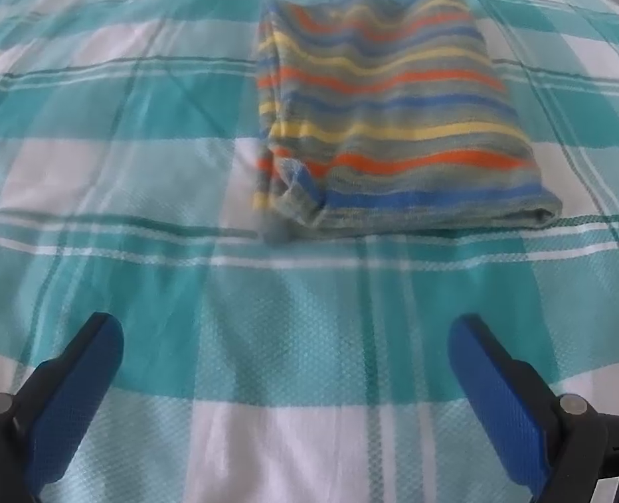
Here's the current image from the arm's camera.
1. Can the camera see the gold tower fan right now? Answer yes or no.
No
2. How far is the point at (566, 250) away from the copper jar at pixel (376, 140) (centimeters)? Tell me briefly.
I don't see the copper jar anywhere in the frame.
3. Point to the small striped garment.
(388, 115)
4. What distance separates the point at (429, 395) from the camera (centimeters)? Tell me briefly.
It's roughly 16.8 centimetres from the lens.
